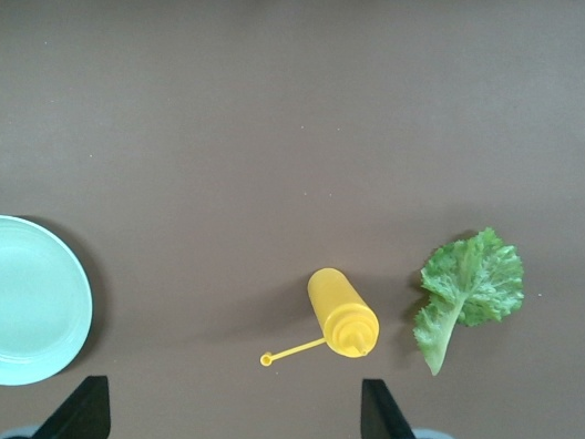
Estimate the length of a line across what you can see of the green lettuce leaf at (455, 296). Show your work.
Physical size ≈ 15.1 cm
Opposite edges: (413, 330), (515, 249)
Apparent size = √((515 − 413)² + (330 − 249)²) = 130 px
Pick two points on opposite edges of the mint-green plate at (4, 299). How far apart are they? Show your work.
Physical size ≈ 20.0 cm
Opposite edges: (3, 216), (3, 384)
Apparent size = 384 − 216 = 168 px
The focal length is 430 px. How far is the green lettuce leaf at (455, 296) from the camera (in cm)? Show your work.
Depth = focal length × physical size ÷ apparent size = 430 × 15.1 ÷ 130 = 49.9 cm
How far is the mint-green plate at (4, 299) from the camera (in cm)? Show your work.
Depth = focal length × physical size ÷ apparent size = 430 × 20.0 ÷ 168 = 51.2 cm
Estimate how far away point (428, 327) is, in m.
0.489
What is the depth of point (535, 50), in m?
0.471
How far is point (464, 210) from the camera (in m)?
0.496
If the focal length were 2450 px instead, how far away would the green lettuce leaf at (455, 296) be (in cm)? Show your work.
Depth = focal length × physical size ÷ apparent size = 2450 × 15.1 ÷ 130 = 284.6 cm
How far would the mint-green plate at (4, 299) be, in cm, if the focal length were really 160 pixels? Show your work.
Depth = focal length × physical size ÷ apparent size = 160 × 20.0 ÷ 168 = 19.0 cm
